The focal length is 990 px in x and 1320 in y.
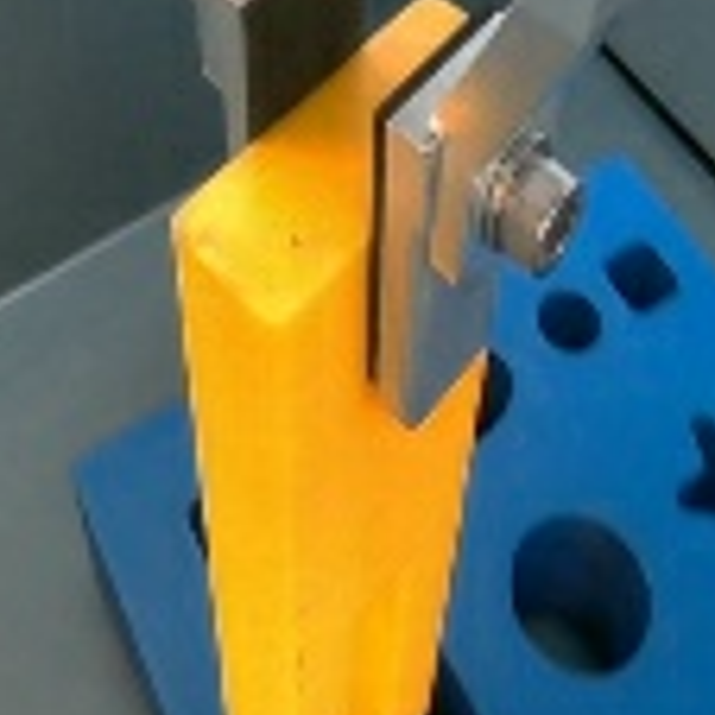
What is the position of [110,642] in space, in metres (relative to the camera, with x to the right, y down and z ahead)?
(-0.086, 0.075, 0.337)

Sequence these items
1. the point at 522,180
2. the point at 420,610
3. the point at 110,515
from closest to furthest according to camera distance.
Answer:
the point at 522,180
the point at 420,610
the point at 110,515

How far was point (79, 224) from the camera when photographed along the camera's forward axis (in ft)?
1.38

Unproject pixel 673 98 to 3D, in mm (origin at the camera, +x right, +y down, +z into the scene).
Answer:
(145, -89, 475)

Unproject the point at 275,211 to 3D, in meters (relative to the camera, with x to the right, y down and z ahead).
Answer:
(-0.011, -0.014, 0.130)

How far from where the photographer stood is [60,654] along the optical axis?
0.33 metres

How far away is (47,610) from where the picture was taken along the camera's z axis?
0.34 metres

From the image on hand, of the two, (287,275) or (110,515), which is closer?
(287,275)

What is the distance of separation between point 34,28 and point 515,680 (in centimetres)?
25.6

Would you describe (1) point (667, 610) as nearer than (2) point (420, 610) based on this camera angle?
No

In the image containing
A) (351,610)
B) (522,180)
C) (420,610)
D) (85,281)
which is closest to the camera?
(522,180)

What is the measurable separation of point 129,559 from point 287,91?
0.19m

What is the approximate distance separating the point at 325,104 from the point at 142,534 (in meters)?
0.19

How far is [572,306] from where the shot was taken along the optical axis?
362 millimetres

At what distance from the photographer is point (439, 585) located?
21.1cm

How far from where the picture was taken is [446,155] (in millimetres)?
117

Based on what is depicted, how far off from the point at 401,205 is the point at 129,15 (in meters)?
0.31

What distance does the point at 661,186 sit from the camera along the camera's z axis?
46.2cm

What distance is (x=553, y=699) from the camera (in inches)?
11.09

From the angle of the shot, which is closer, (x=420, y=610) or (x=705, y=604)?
(x=420, y=610)

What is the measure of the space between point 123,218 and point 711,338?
0.796 feet

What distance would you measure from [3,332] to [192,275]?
0.983ft

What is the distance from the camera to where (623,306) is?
1.169 feet
